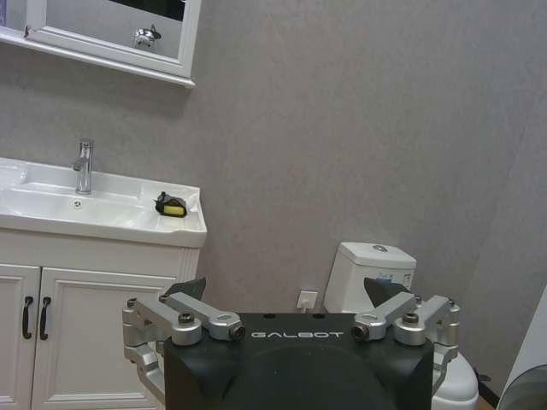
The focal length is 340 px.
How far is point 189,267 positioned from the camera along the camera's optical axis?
0.911m

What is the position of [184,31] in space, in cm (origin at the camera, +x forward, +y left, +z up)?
(107.8, 27.2, 57.3)

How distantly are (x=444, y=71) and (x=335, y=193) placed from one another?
0.728 meters

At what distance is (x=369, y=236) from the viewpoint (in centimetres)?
158.8

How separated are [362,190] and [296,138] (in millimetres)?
400

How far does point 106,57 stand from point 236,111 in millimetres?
470

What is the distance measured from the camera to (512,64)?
5.078 feet

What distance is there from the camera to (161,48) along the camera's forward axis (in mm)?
1101

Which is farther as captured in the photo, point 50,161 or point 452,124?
point 452,124

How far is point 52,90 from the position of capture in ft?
3.674

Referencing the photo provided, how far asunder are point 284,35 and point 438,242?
1.245 m

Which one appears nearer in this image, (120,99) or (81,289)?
(81,289)

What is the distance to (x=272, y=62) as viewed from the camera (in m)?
1.277

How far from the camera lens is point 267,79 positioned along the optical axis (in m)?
1.289

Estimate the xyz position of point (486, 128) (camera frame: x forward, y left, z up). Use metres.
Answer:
(1.603, -1.064, 0.382)

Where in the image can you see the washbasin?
(94,213)

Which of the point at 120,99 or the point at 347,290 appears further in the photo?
the point at 347,290

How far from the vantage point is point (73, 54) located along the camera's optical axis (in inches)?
39.78
